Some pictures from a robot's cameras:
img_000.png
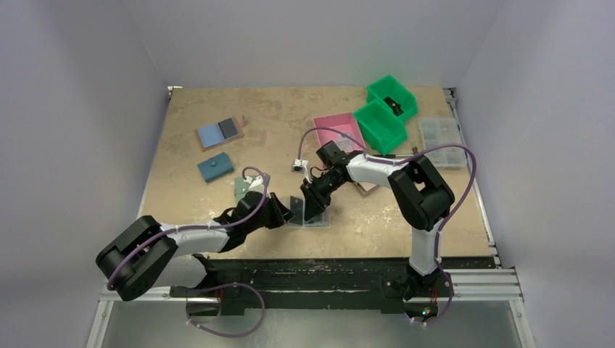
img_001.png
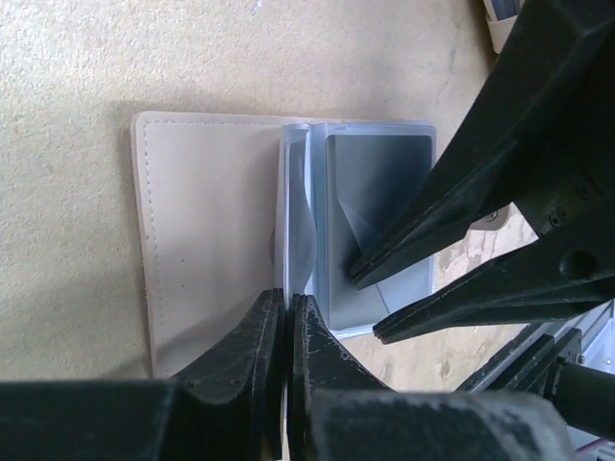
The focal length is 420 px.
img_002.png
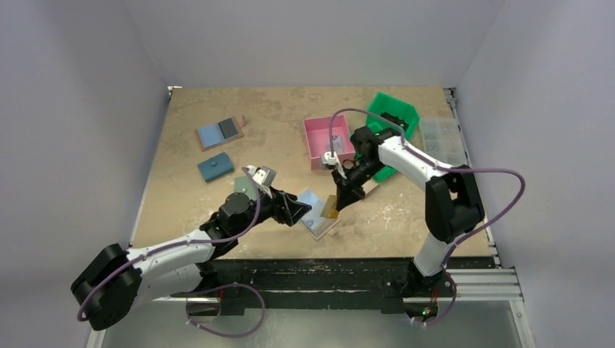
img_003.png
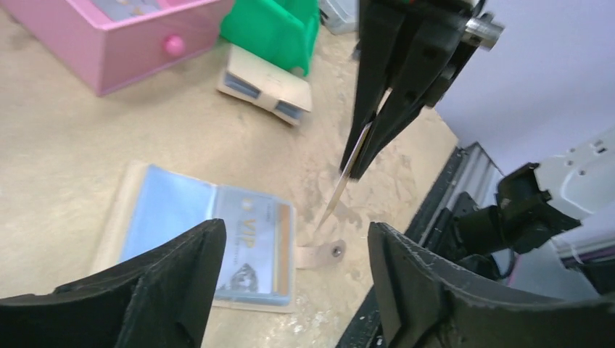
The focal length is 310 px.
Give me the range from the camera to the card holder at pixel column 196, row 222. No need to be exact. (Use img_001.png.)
15cm.
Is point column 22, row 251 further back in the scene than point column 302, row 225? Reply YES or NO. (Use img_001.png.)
NO.
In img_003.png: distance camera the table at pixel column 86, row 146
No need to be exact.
25cm.
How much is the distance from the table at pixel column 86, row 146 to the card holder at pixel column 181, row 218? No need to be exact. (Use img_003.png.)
9cm.
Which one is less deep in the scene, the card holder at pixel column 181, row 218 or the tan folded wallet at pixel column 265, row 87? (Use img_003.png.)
The card holder.
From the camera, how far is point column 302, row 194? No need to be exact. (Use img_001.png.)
17cm.
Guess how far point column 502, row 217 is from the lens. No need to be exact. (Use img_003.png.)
40cm.
